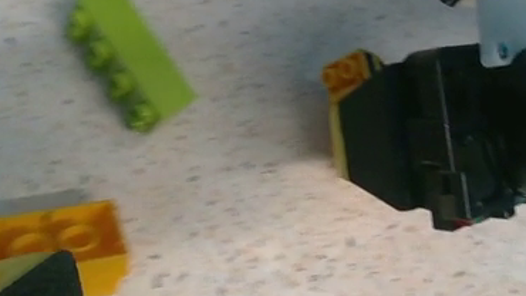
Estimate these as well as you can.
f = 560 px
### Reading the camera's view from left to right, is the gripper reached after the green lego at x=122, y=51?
yes

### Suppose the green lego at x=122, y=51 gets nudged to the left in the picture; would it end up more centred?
no

